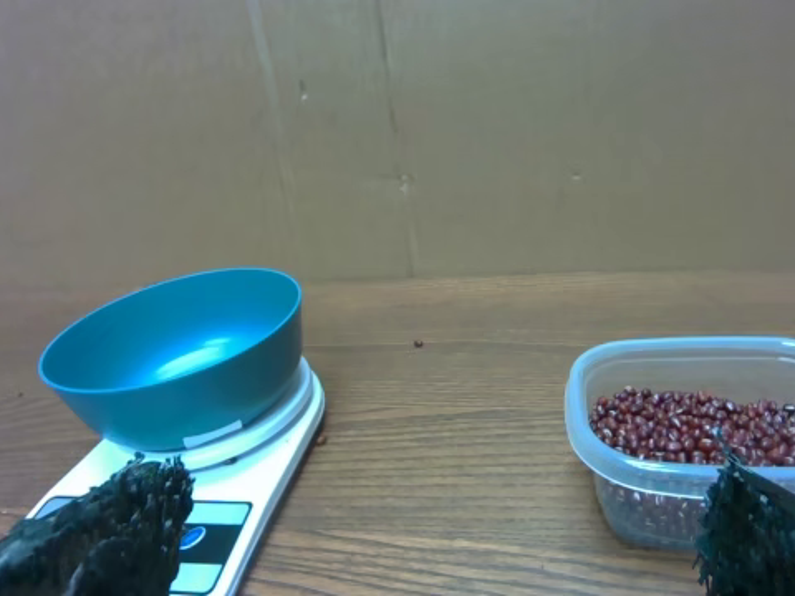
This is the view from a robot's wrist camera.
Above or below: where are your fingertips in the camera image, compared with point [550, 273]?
The fingertips appear below point [550, 273] in the camera image.
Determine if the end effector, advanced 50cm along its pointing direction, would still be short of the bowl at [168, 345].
nope
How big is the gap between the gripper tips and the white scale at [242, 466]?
I'd put it at 29.4cm.
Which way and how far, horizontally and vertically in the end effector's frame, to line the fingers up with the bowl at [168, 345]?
The gripper should go 23.1cm left and 14.4cm down.
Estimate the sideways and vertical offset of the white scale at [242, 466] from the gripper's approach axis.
Shift 13.7cm left and 17.2cm down.
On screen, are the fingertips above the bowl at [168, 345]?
Nope.
